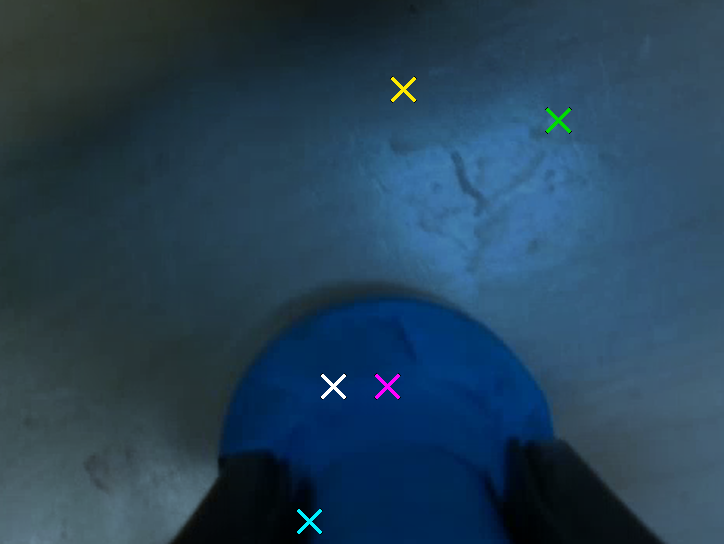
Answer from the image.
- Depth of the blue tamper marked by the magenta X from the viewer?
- 0.13 m
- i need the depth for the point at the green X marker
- 0.15 m
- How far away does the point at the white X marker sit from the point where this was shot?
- 0.13 m
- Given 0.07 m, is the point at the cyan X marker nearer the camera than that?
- no
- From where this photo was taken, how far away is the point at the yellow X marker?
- 0.14 m
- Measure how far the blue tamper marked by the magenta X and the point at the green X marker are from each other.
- 0.05 m
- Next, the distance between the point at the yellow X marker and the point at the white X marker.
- 0.05 m
